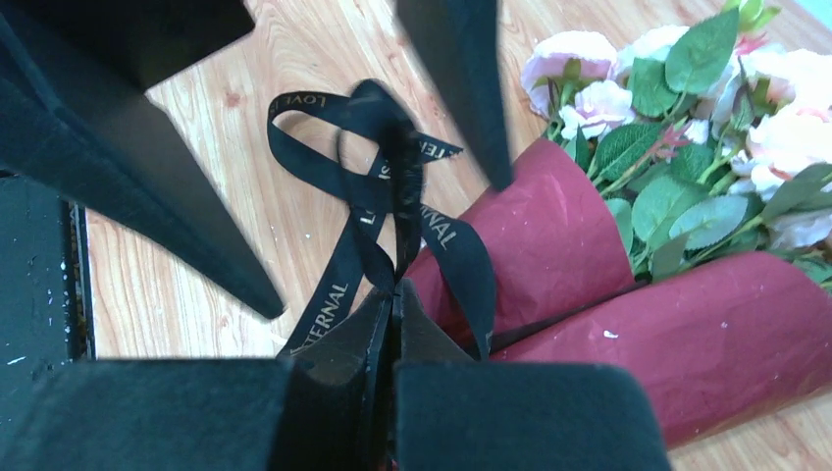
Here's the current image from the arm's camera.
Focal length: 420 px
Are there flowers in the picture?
Yes, pale pink ones.
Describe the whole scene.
A bouquet of pale pink flowers with green leaves lies on a light wood-grain surface, wrapped in dark red paper. A dark ribbon with light lettering is tied around the wrapping. Dark gripper parts reach into the view from the top and bottom.
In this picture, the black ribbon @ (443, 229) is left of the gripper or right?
Right.
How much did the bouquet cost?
The photo can't tell that.
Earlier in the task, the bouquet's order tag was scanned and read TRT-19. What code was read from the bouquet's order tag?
The order tag read TRT-19.
